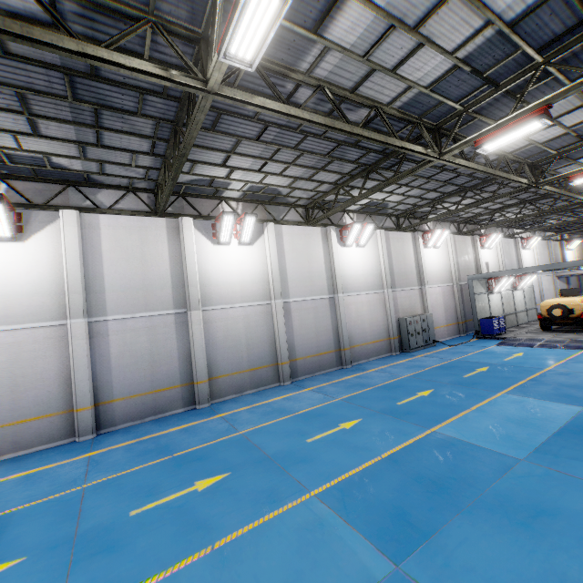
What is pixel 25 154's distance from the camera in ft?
28.8

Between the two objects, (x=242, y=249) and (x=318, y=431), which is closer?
(x=318, y=431)

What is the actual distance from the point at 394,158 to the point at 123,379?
44.4 ft

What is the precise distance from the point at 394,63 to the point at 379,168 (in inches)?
220

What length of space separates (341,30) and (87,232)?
404 inches

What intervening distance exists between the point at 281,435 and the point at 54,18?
9926 mm

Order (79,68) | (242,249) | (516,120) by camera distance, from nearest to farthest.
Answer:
1. (79,68)
2. (516,120)
3. (242,249)

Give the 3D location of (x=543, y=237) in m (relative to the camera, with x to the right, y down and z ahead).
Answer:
(27.11, -5.83, 31.38)

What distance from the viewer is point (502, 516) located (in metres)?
4.74

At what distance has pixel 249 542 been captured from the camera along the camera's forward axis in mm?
4773

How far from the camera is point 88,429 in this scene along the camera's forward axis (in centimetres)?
999

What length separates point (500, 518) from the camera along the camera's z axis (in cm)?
469

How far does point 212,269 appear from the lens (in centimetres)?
1301

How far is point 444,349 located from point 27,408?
66.2 ft

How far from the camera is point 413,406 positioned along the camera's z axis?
9680 millimetres

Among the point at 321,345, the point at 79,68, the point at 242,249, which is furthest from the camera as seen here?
the point at 321,345

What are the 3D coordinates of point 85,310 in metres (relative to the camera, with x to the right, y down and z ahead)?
(-7.29, 0.66, 10.30)

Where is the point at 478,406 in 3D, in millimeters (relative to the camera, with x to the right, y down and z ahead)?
(5845, 3598, 9102)

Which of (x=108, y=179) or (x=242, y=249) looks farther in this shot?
(x=242, y=249)

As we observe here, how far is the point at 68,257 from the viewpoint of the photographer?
33.4 feet

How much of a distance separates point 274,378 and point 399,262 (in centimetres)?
1161

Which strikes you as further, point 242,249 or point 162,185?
point 242,249

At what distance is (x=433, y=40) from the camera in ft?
20.9
